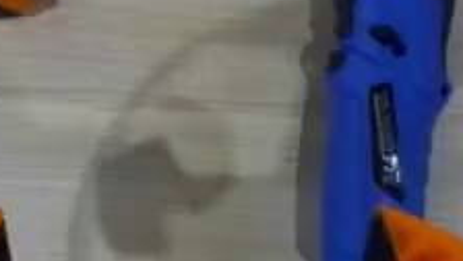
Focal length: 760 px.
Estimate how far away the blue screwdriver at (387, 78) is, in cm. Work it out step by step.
Physical span ≈ 5.2 cm
Opposite edges: (325, 75), (447, 82)
Apparent span = √((447 − 325)² + (82 − 75)²) = 122 px
Distance from the camera = focal length × physical span / apparent span = 760 × 5.2 / 122 = 32.4 cm
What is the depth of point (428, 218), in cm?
36.9
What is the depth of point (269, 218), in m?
0.37
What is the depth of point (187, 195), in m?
0.37
